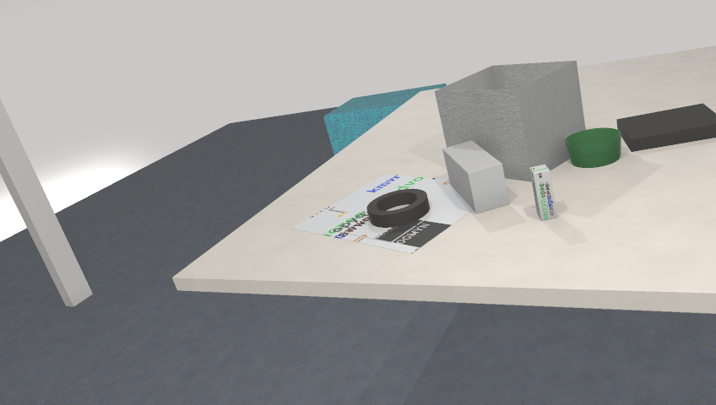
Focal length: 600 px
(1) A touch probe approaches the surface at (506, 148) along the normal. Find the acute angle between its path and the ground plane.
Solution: 0°
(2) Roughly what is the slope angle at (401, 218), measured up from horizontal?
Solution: 90°
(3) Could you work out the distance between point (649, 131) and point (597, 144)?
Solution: 11.9 centimeters
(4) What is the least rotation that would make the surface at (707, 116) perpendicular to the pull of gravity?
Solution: 0°
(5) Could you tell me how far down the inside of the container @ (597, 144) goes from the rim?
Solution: 3.9 centimeters
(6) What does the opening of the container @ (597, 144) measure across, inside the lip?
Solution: 9.0 centimeters
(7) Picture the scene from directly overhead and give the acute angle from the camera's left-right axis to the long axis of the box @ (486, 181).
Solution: 83°
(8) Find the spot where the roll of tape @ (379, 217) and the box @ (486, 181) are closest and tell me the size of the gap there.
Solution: 5.8 centimeters
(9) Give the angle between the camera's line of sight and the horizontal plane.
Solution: 20°
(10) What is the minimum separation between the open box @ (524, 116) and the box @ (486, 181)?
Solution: 0.6 centimeters
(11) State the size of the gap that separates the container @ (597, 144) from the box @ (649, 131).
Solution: 1.6 centimeters
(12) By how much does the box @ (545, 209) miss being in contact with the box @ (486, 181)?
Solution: 6.7 centimeters
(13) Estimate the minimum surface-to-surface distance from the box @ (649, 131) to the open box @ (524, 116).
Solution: 6.3 centimeters
